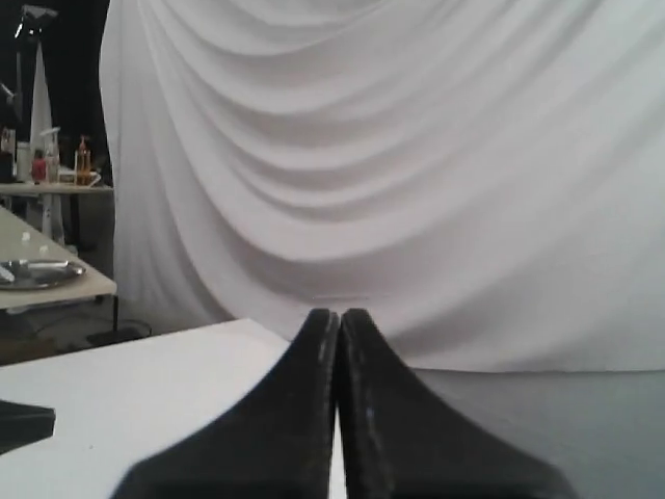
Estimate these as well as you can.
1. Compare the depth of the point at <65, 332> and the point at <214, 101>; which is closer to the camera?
The point at <214, 101>
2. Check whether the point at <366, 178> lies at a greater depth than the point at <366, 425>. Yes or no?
Yes
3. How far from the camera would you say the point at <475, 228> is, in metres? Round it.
Approximately 1.2 metres
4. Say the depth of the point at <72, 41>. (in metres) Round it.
Approximately 3.1 metres
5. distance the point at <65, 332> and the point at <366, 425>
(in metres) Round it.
Approximately 2.7 metres
